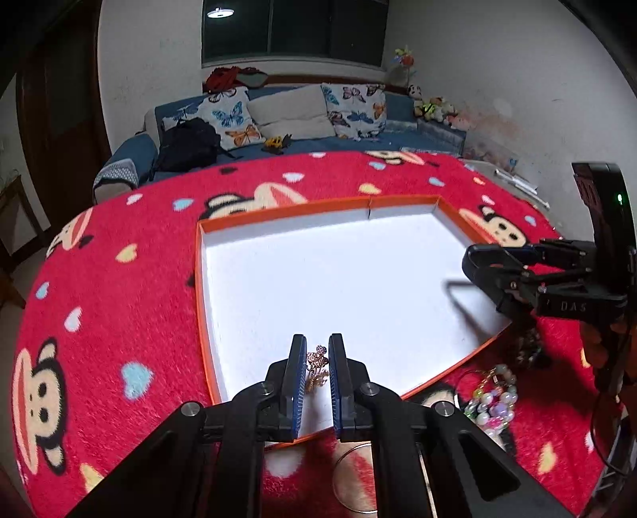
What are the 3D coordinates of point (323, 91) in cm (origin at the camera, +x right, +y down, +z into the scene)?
(3.1, -136.1, 141.7)

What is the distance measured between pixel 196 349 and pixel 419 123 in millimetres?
2485

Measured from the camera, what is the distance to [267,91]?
131.7 cm

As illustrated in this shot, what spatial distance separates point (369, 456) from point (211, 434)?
0.353 feet

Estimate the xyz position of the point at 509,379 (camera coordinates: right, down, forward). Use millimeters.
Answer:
(160, 86, 146)

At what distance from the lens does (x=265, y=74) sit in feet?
4.422

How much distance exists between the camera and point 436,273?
228 mm

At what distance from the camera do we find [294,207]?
9.11 inches

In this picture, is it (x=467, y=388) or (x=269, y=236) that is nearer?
(x=467, y=388)

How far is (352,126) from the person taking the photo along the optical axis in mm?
1562

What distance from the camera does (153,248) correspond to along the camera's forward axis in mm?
223

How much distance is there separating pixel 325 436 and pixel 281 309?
9.7 cm

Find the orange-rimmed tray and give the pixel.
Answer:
(201,255)

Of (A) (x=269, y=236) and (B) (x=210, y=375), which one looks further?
(A) (x=269, y=236)

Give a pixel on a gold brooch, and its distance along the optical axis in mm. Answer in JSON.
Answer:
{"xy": [317, 357], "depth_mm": 153}

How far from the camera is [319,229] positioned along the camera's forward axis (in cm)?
25.2

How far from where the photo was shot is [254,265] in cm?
21.1

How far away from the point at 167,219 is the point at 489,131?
2.275 m

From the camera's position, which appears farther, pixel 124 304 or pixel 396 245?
pixel 396 245
